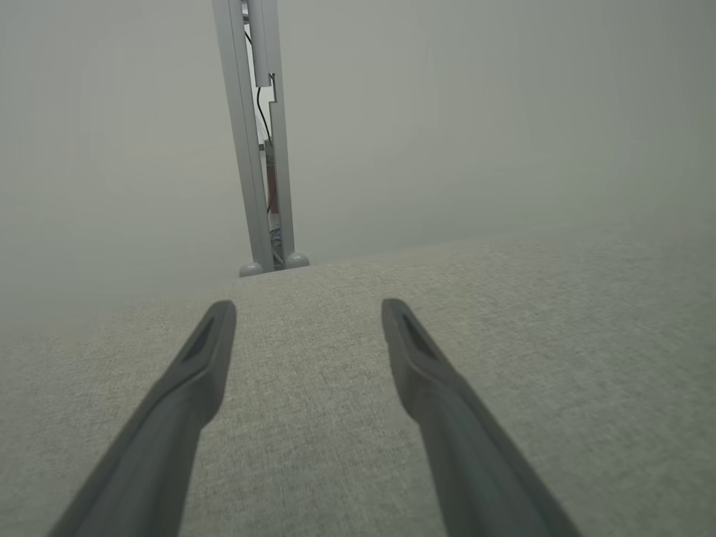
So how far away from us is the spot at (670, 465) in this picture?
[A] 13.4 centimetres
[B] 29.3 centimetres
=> [A] 13.4 centimetres
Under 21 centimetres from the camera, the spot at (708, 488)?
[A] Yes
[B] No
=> [A] Yes
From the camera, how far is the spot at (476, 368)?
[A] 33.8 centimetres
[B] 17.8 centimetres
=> [B] 17.8 centimetres
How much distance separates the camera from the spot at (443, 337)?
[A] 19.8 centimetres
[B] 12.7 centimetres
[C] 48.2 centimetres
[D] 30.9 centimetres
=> [A] 19.8 centimetres
